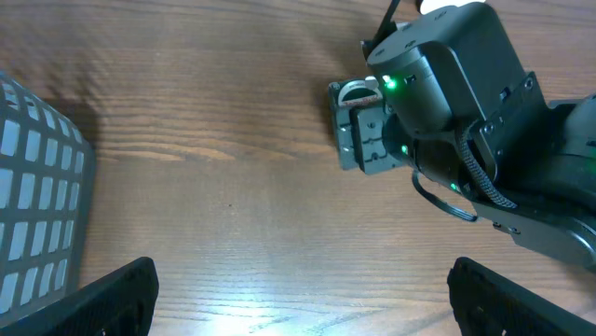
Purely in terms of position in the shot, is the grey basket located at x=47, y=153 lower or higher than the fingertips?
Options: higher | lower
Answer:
higher
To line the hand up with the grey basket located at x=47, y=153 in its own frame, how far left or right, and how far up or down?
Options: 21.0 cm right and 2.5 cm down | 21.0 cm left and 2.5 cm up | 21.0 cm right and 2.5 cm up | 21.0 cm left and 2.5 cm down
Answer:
21.0 cm left and 2.5 cm down
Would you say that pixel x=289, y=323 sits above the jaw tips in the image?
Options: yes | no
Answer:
no
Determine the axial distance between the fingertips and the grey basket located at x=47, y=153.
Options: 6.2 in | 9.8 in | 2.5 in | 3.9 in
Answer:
6.2 in
